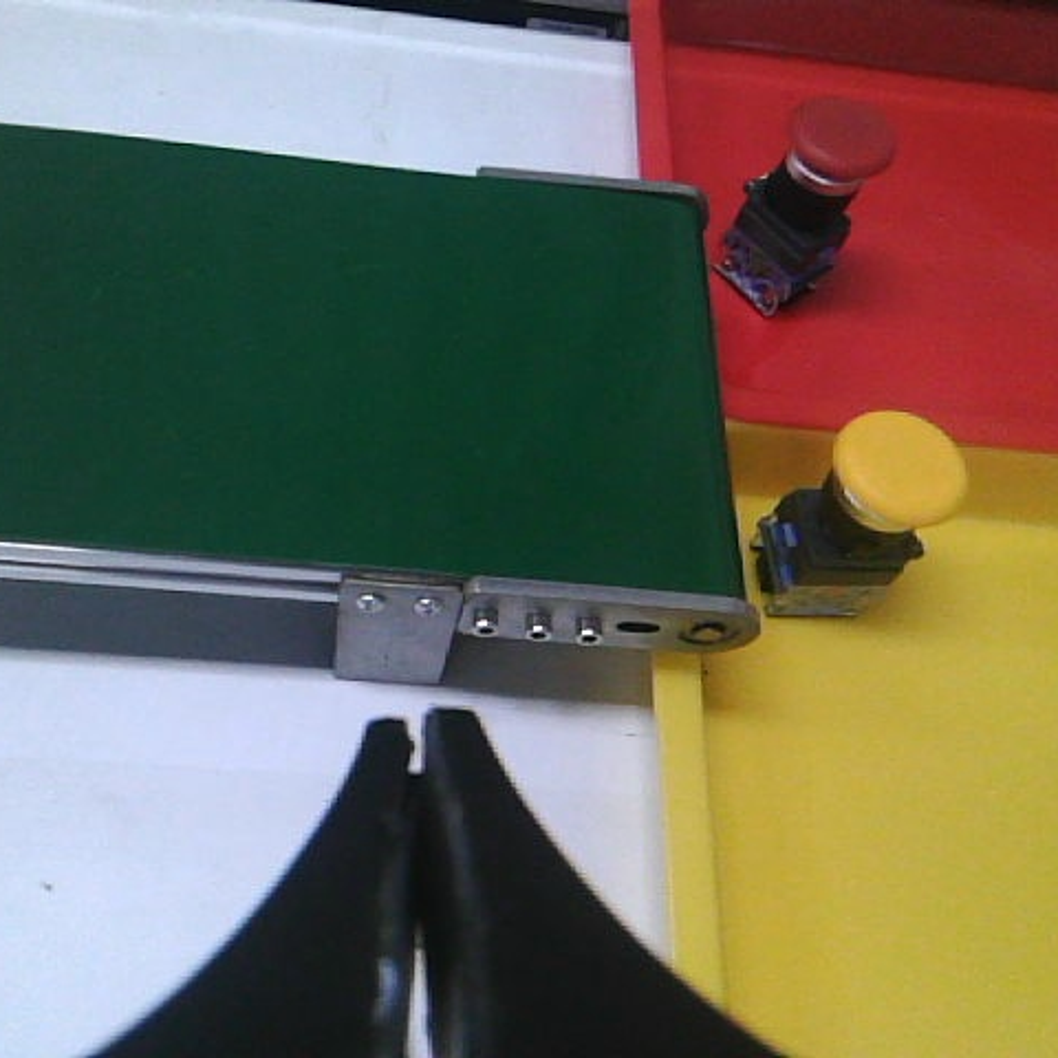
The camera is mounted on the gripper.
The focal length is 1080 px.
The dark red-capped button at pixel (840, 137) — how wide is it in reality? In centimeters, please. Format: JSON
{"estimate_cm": 3.5}
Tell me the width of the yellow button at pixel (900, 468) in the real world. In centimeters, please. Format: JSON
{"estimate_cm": 3.7}
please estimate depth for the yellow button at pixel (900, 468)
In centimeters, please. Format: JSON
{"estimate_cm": 30.6}
